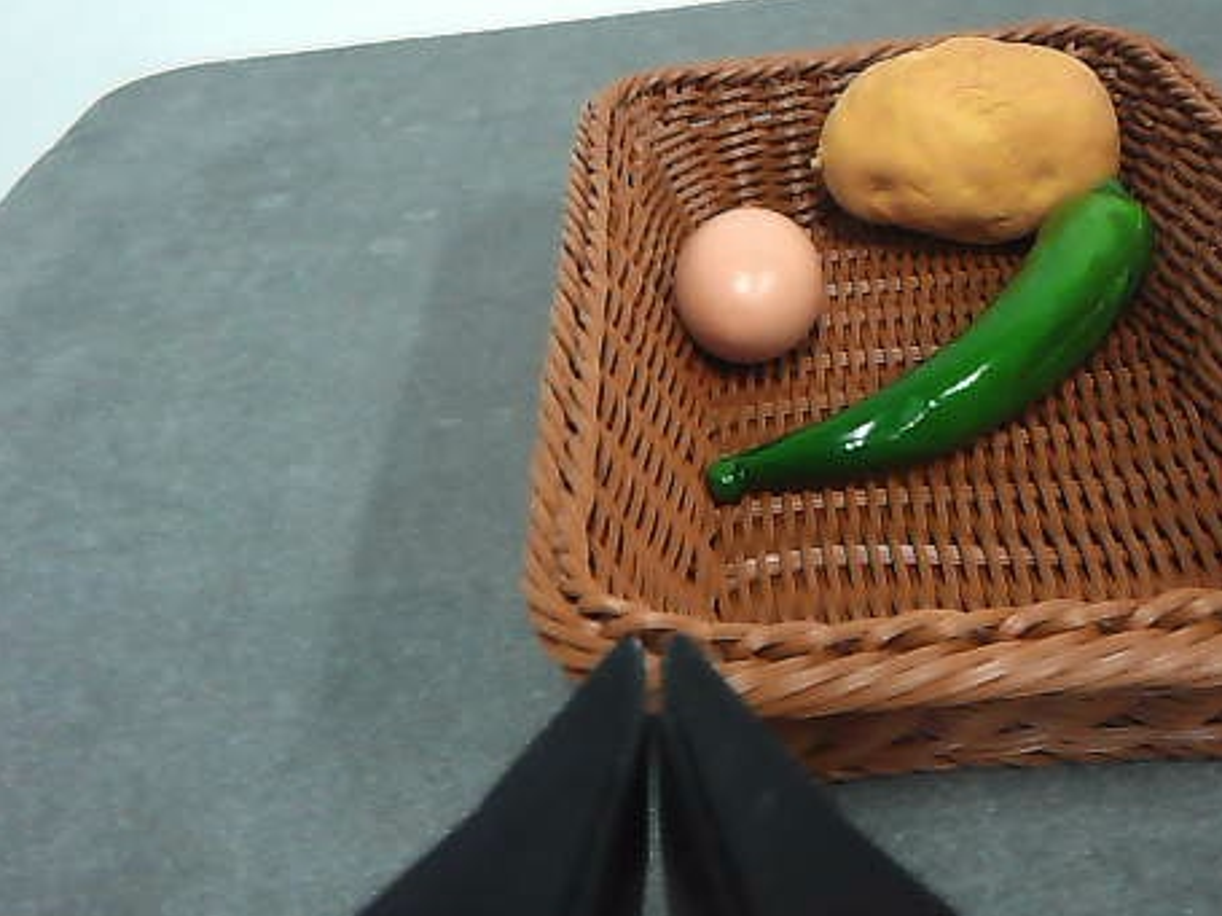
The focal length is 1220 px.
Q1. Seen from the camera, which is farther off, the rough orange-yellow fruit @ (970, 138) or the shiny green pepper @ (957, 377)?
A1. rough orange-yellow fruit

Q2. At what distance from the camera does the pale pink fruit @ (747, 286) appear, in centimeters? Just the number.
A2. 33.7

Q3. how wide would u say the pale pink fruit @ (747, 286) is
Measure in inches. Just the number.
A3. 1.7

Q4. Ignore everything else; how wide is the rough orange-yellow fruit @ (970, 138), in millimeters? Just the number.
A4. 91

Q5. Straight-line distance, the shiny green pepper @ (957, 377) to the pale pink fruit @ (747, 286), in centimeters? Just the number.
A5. 6.3

